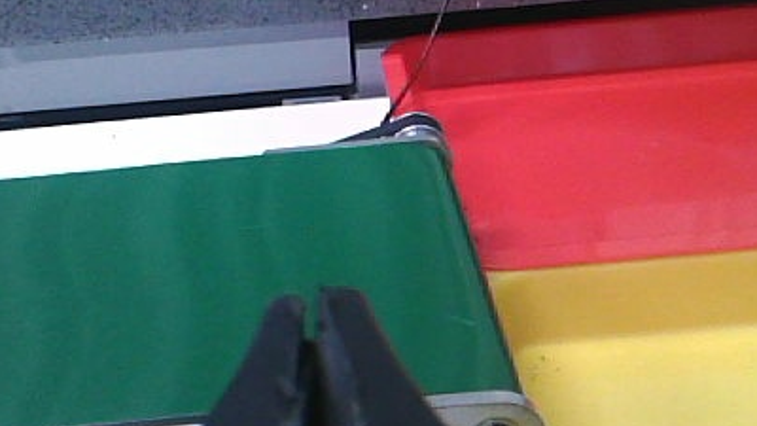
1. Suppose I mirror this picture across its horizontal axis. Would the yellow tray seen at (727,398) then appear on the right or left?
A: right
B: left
A
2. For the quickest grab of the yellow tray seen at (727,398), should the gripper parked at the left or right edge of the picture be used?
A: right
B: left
A
